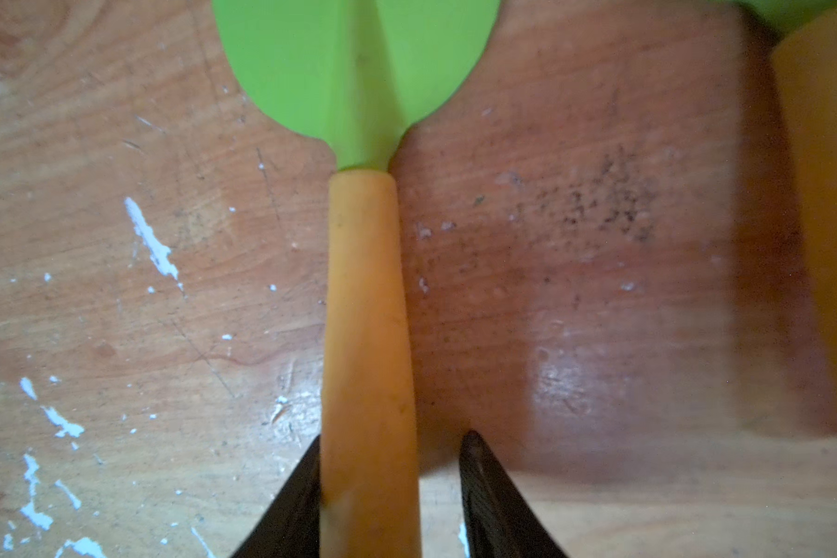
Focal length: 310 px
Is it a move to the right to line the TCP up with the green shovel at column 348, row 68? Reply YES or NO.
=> NO.
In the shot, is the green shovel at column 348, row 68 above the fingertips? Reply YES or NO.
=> YES.
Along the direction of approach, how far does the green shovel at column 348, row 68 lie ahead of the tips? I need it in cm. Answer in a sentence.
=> The along-axis distance from the fingertips to the green shovel at column 348, row 68 works out to 3.1 cm.
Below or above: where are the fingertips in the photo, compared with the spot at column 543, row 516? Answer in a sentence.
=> The fingertips appear above the spot at column 543, row 516 in the photo.
